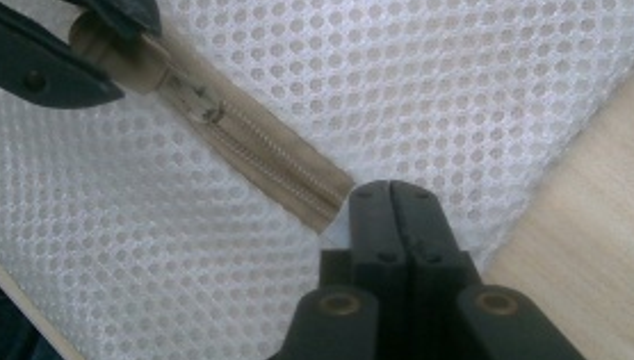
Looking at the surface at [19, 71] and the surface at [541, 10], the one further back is the surface at [541, 10].
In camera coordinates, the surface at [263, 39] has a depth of 11.6 centimeters.
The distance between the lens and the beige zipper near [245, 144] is 11.4 centimeters.
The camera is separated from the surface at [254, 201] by 11.3 centimeters.
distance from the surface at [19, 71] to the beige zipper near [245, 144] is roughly 4.8 centimeters
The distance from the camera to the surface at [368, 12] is 11.2 centimeters.
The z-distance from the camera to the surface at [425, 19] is 11.0 centimeters.
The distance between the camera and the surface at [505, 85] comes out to 10.5 centimeters.
